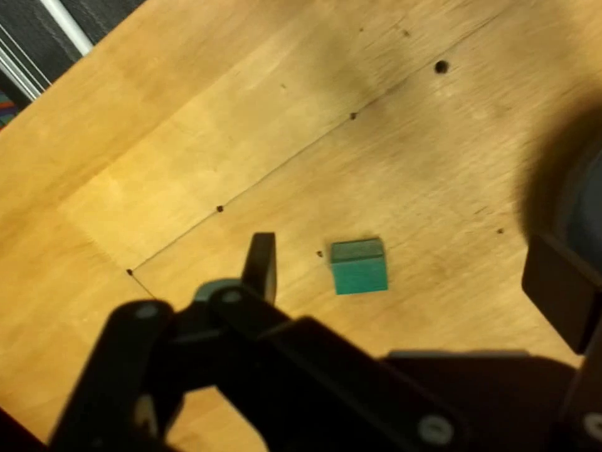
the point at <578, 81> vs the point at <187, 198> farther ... point at <187, 198>
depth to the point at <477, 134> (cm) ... 33.3
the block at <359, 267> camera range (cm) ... 36.2
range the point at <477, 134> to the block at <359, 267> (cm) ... 13.3
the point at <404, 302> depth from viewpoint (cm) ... 38.8
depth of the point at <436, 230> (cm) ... 36.2
